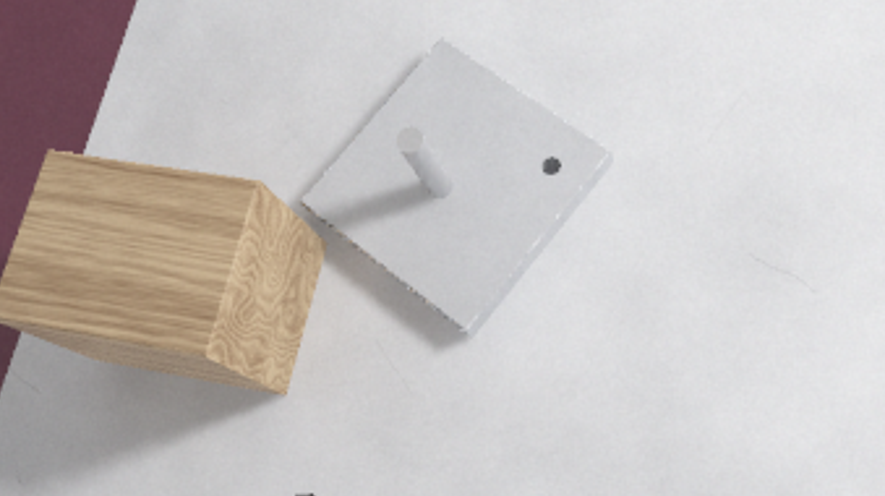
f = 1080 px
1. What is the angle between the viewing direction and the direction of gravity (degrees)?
22
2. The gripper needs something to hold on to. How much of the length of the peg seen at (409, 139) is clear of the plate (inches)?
1.3
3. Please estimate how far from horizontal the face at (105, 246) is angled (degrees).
0
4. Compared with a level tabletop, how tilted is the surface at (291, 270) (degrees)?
90
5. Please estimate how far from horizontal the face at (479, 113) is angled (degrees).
0
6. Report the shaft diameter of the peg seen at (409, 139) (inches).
0.3
